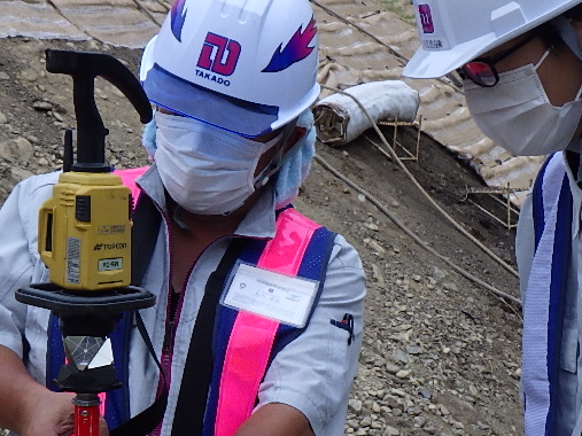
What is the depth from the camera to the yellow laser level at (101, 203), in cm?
158.9
